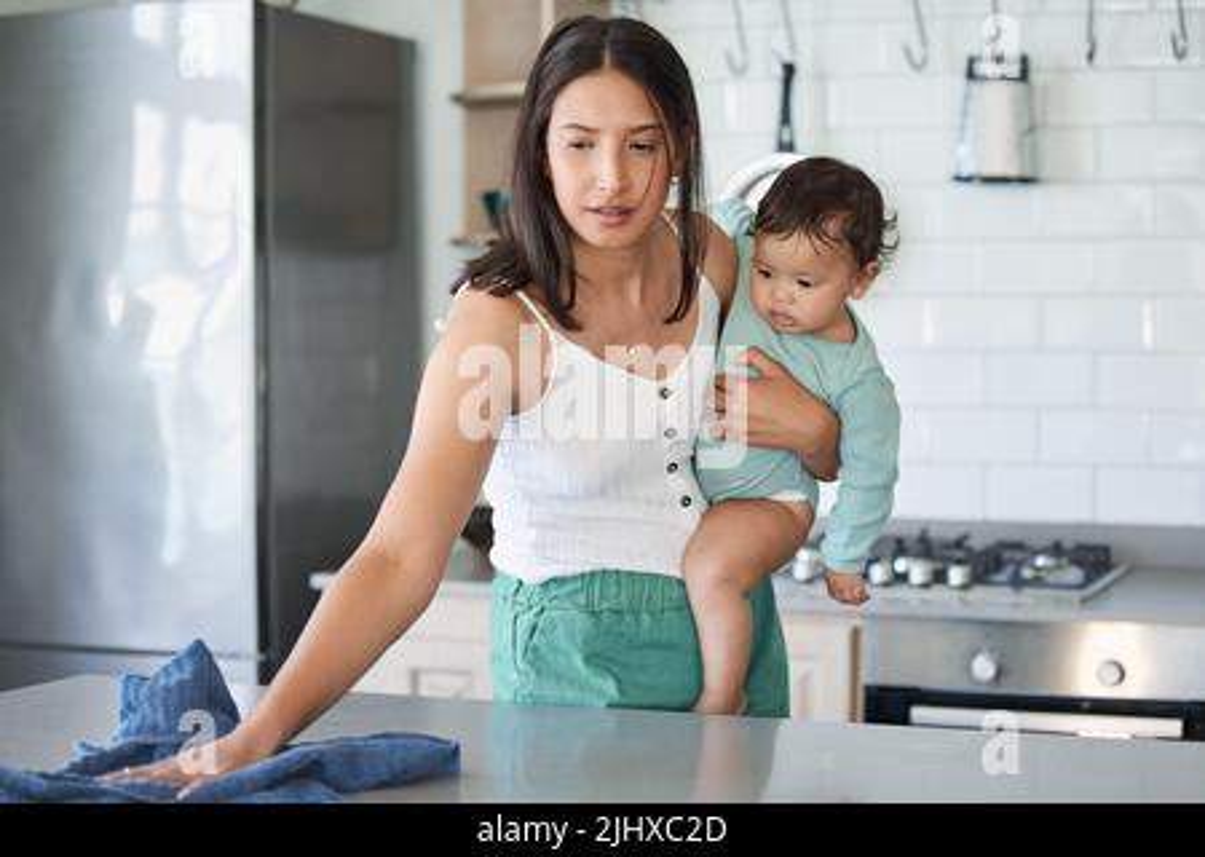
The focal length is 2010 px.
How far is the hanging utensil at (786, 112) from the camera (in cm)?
406.6
